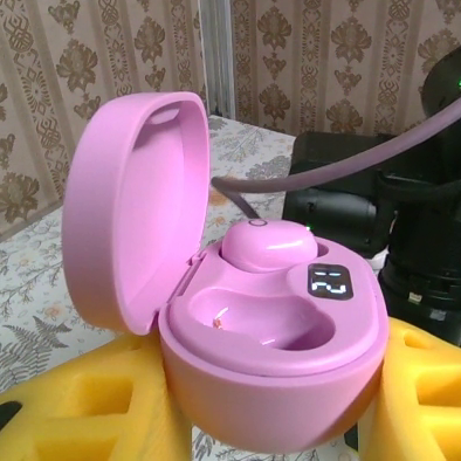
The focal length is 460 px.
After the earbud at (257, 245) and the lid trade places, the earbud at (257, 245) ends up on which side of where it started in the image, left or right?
Left.
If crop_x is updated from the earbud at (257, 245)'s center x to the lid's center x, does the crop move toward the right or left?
Left.
